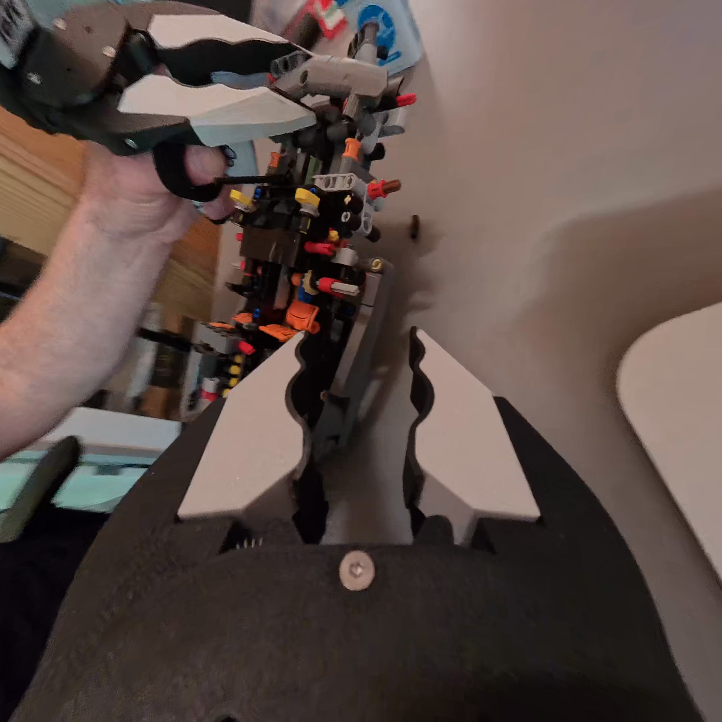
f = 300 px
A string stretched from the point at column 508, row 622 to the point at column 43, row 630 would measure 385 mm.
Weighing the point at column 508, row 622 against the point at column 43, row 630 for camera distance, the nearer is the point at column 508, row 622.
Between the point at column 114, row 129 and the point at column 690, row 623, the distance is 314 mm.
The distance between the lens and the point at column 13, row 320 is 280 mm.
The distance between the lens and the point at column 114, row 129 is 158 mm.
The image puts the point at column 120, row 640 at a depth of 42 mm.
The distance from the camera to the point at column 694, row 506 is 98 mm.
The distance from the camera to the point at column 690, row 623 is 94 mm.
